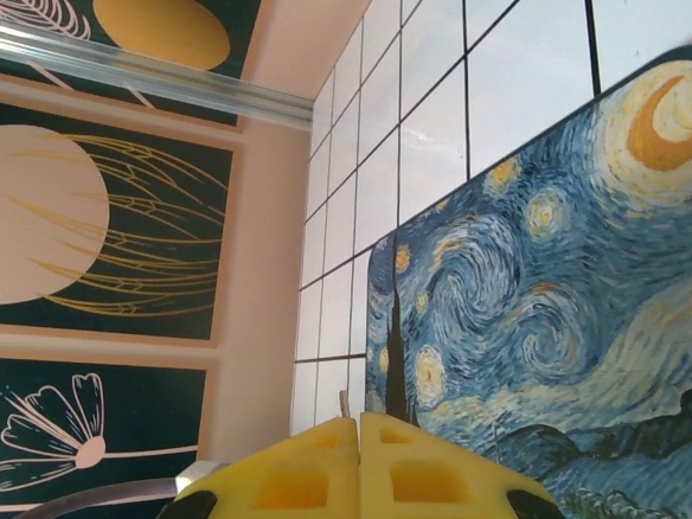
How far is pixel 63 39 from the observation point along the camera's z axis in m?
0.675

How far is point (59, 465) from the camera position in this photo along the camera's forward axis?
1.933ft

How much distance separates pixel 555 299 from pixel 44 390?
0.674m

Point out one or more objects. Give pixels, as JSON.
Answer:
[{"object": "key", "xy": [343, 403]}]

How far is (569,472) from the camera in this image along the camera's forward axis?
10.9cm

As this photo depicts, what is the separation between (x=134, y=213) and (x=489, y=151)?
0.567 metres

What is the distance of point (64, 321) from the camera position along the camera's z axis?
0.626m

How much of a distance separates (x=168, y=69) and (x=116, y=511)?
0.630 meters

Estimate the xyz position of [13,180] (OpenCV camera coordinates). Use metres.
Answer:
(-0.456, -0.108, 0.641)

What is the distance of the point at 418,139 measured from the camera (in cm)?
37.8

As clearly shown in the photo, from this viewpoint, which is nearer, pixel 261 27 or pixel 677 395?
pixel 677 395

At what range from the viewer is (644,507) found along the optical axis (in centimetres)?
9.2

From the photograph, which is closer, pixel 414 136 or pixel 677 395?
pixel 677 395

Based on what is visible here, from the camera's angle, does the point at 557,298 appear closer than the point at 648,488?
No

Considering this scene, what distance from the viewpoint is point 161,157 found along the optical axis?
0.719 metres

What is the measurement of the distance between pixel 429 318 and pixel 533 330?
56 millimetres

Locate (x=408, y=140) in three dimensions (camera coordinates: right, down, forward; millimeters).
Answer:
(52, -100, 395)

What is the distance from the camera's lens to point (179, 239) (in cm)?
70.1
